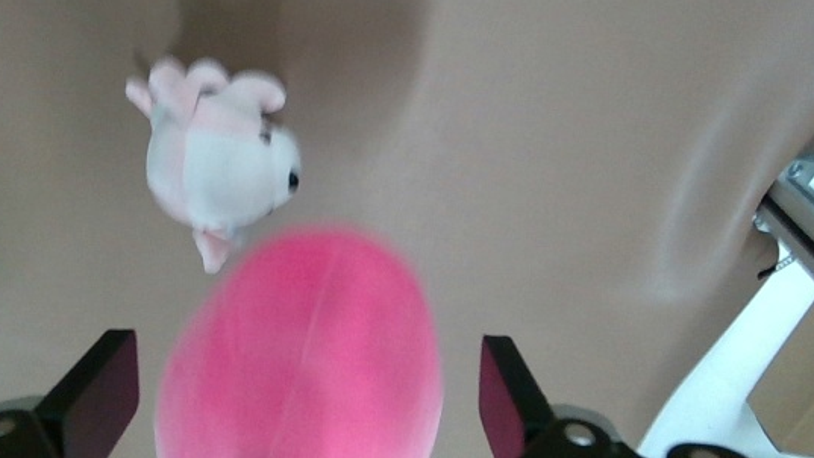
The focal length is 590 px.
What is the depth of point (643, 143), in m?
0.538
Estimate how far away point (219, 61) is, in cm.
53.6
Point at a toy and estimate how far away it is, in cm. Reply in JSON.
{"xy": [305, 387], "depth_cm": 22.5}
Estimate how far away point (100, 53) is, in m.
0.542
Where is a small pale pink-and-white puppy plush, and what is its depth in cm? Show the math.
Position in the image: (219, 163)
Edges: (147, 176), (296, 139)
Apparent size = √((296 - 147)² + (176 - 139)²) = 154 px
Actual size ≈ 12.2 cm
Distance from the camera = focal length · actual size / apparent size = 590 · 12.2 / 154 = 46.7 cm
